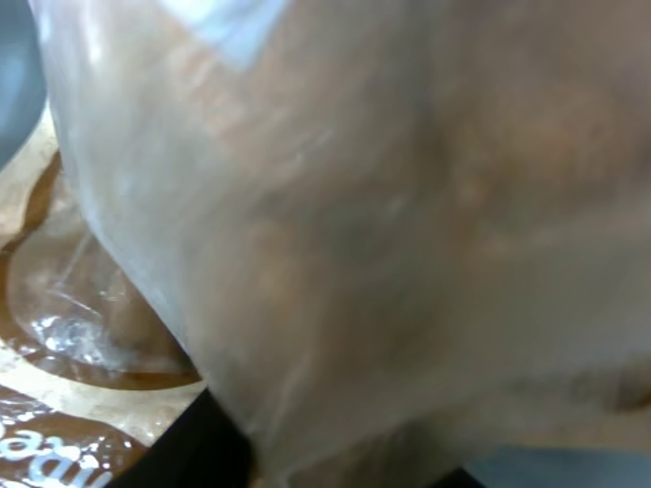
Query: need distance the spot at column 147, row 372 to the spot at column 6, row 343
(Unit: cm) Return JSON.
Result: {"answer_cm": 3.1}
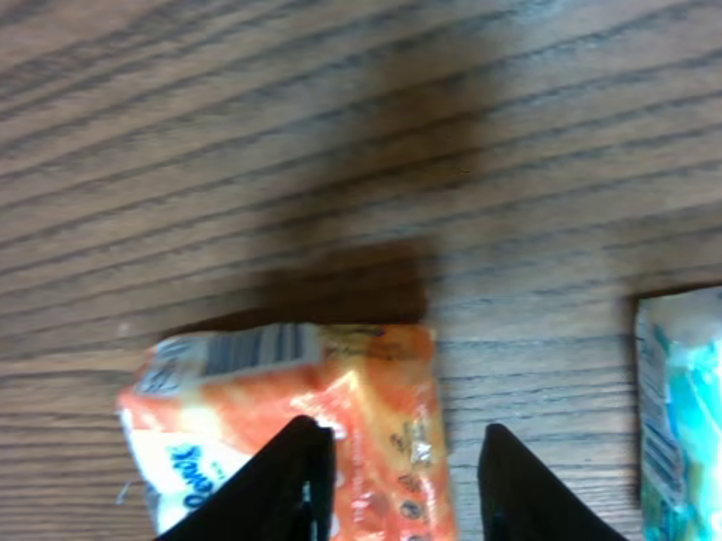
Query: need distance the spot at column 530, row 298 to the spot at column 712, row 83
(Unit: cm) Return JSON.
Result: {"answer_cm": 5.8}
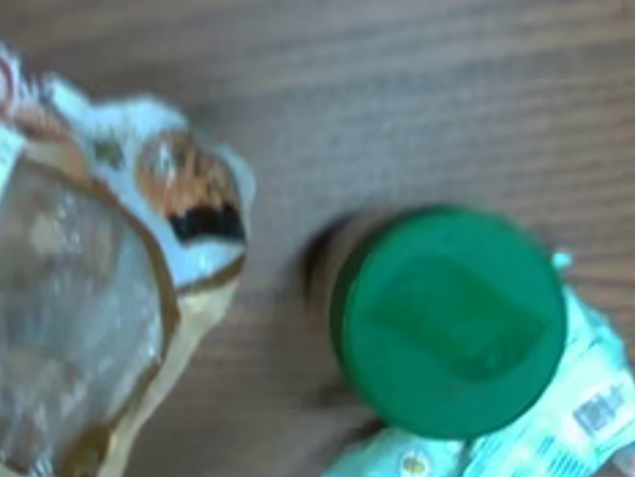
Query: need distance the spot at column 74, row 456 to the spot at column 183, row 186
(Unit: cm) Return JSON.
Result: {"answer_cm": 9.2}
